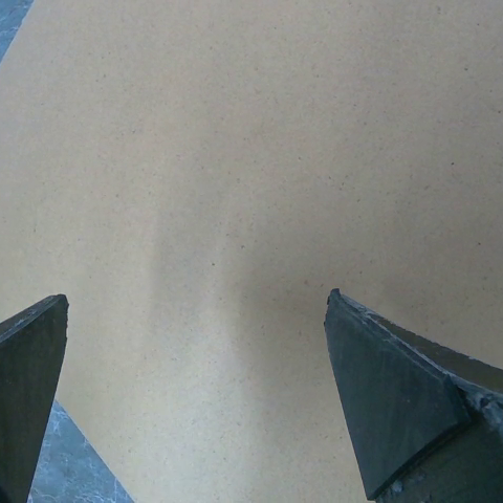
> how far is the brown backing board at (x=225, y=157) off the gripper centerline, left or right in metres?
It comes to 0.013 metres to the right.
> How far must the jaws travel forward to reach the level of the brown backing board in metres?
Something like 0.081 metres.
